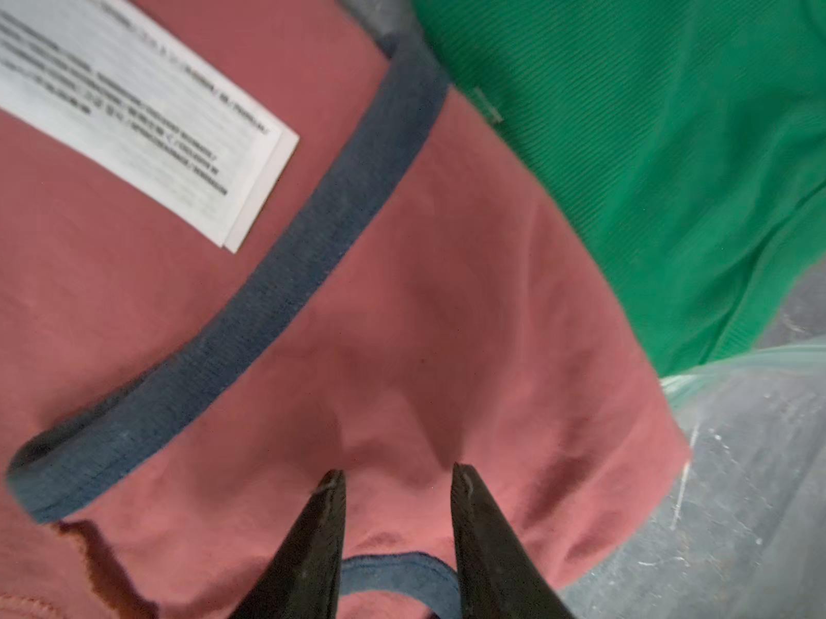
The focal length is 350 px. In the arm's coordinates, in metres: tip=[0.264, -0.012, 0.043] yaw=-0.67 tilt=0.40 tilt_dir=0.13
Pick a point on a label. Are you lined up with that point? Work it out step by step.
Label: at (78, 65)
Spot straight below the gripper: (394, 485)
Error right in the picture ~ -0.065 m
Error up in the picture ~ 0.099 m
Picture right, in the arm's axes = (cos(yaw), sin(yaw)) = (cos(-0.67), sin(-0.67)) = (0.784, -0.621)
Picture up, in the arm's axes = (-sin(yaw), cos(yaw)) = (0.621, 0.784)
Move = error right * picture right + error up * picture up = -0.065 * (0.784, -0.621) + 0.099 * (0.621, 0.784) = (0.011, 0.118) m
New position = tip + move = (0.264, -0.012) + (0.011, 0.118) = (0.275, 0.106) m
Length of the move = sqrt(0.011**2 + 0.118**2) = 0.119 m
Lined up (within 0.02 m)? 0.119 >= 0.02, so no
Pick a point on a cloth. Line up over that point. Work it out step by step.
Cloth: at (697, 123)
Spot straight below the gripper: (394, 485)
Error right in the picture ~ 0.109 m
Error up in the picture ~ 0.102 m
Picture right, in the arm's axes = (cos(yaw), sin(yaw)) = (cos(-0.67), sin(-0.67)) = (0.784, -0.621)
Picture up, in the arm's axes = (-sin(yaw), cos(yaw)) = (0.621, 0.784)
Move = error right * picture right + error up * picture up = 0.109 * (0.784, -0.621) + 0.102 * (0.621, 0.784) = (0.149, 0.012) m
New position = tip + move = (0.264, -0.012) + (0.149, 0.012) = (0.413, 0.000) m
Length of the move = sqrt(0.149**2 + 0.012**2) = 0.149 m
Lined up to begin with (within 0.02 m)? 0.149 >= 0.02, so no
